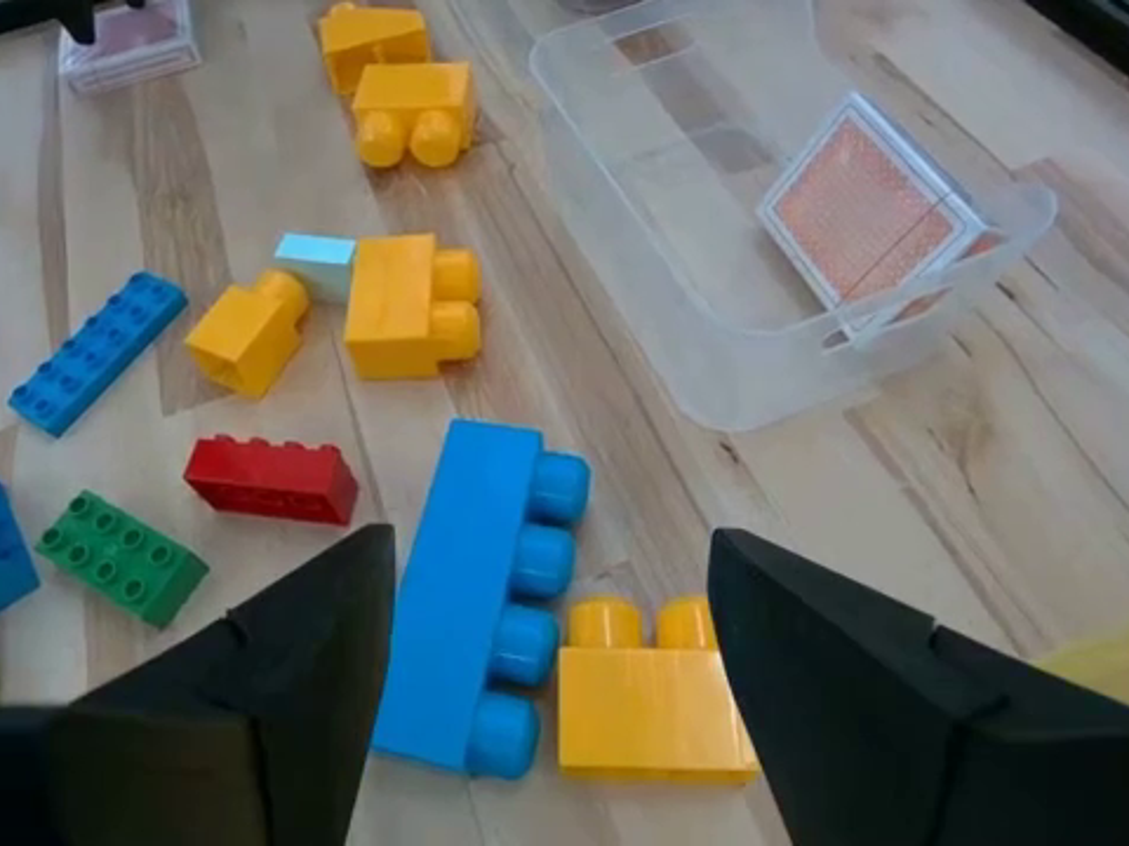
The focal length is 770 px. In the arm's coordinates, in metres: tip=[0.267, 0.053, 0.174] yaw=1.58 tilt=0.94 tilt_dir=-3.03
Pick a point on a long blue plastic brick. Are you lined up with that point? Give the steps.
Long blue plastic brick: pixel (481, 598)
Spot straight below the gripper: (581, 755)
Gap right in the image ≈ -0.033 m
Gap up in the image ≈ 0.053 m
Image right, in the arm's axes = (cos(yaw), sin(yaw)) = (cos(1.58), sin(1.58)) = (-0.009, 1.000)
Image up, in the arm's axes = (-sin(yaw), cos(yaw)) = (-1.000, -0.009)
Move = gap right × image right + gap up × image up = -0.033 × (-0.009, 1.000) + 0.053 × (-1.000, -0.009) = (-0.053, -0.033) m
Goal = tip + move = (0.267, 0.053) + (-0.053, -0.033) = (0.214, 0.020) m
Length of the move = √((-0.053)² + (-0.033)²) = 0.062 m
Lined up (within 0.02 m)? 0.062 ≥ 0.02, so no
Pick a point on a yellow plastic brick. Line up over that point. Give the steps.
Yellow plastic brick: pixel (655, 703)
Spot straight below the gripper: (581, 755)
Gap right in the image ≈ 0.025 m
Gap up in the image ≈ 0.015 m
Image right, in the arm's axes = (cos(yaw), sin(yaw)) = (cos(1.58), sin(1.58)) = (-0.009, 1.000)
Image up, in the arm's axes = (-sin(yaw), cos(yaw)) = (-1.000, -0.009)
Move = gap right × image right + gap up × image up = 0.025 × (-0.009, 1.000) + 0.015 × (-1.000, -0.009) = (-0.015, 0.025) m
Goal = tip + move = (0.267, 0.053) + (-0.015, 0.025) = (0.252, 0.078) m
Length of the move = √((-0.015)² + 0.025²) = 0.029 m
Lined up before the move (within 0.02 m)? 0.029 ≥ 0.02, so no
